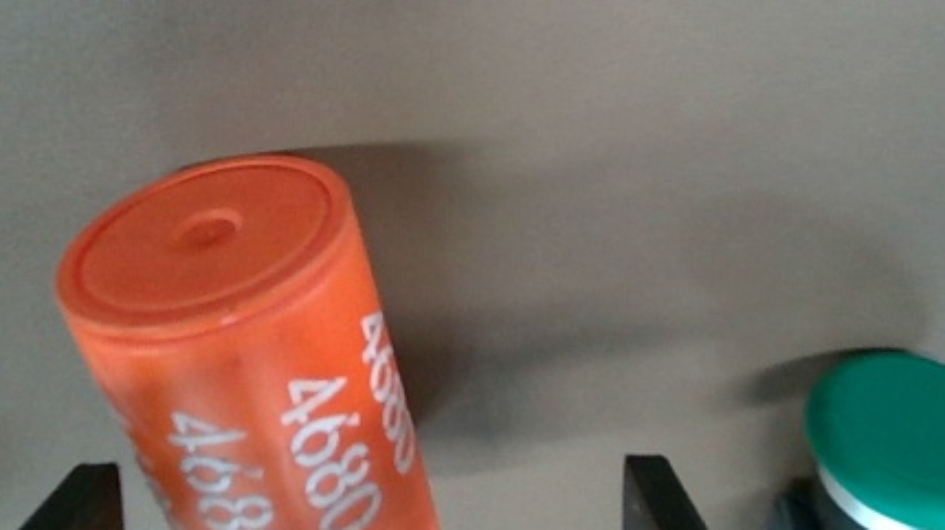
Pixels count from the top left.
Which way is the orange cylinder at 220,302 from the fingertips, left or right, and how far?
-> 1.8 centimeters to the left
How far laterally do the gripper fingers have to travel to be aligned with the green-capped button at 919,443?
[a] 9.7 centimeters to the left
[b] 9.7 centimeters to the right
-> b
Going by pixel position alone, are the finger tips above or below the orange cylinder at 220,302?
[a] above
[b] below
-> b
